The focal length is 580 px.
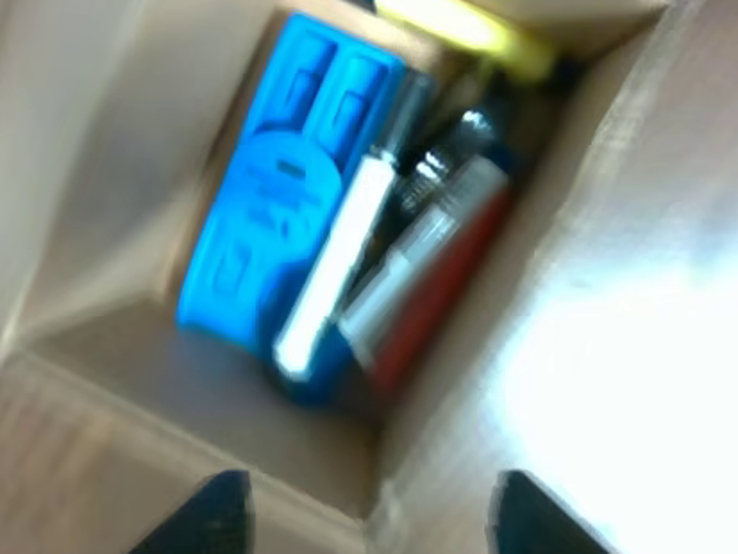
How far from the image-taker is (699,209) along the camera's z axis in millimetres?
262

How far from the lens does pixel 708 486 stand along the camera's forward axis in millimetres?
280

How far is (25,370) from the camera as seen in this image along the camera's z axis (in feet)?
0.63

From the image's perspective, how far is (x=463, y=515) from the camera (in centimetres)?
29.1

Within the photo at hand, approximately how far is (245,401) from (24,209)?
0.11 meters

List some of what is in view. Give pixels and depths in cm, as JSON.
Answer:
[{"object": "box", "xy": [61, 285], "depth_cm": 21.1}, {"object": "yellow marker", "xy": [461, 25], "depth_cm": 23.5}, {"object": "white pen", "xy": [336, 261], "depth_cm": 24.3}, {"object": "blue block", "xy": [259, 208], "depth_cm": 24.7}, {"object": "red-and-silver marker", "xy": [426, 285], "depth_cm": 24.7}]

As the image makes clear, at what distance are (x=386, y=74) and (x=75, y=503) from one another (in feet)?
0.88

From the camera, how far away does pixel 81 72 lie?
0.598ft

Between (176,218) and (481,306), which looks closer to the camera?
(481,306)

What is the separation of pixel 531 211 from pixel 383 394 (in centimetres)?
11.5

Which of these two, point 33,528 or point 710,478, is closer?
point 710,478

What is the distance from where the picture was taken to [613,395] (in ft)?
0.91

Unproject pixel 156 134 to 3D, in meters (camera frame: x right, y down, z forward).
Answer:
(-0.080, -0.053, 0.219)

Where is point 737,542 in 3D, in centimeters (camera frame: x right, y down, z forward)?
(18.3, 13.2, 28.3)

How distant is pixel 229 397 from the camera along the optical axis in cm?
23.3

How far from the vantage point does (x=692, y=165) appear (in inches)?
10.21

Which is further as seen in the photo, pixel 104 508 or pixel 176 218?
pixel 104 508

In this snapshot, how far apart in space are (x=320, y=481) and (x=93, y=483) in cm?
16.1
